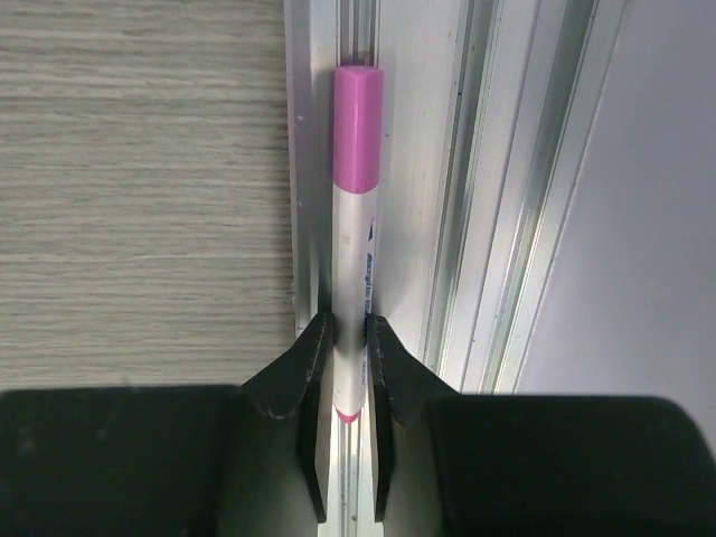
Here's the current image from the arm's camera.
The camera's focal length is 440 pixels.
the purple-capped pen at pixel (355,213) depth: 0.112 meters.
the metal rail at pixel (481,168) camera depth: 0.122 meters.
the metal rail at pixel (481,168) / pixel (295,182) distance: 0.052 meters.
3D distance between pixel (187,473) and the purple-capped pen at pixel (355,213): 0.087 meters.
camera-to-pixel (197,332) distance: 0.133 meters.
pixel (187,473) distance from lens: 0.030 meters.
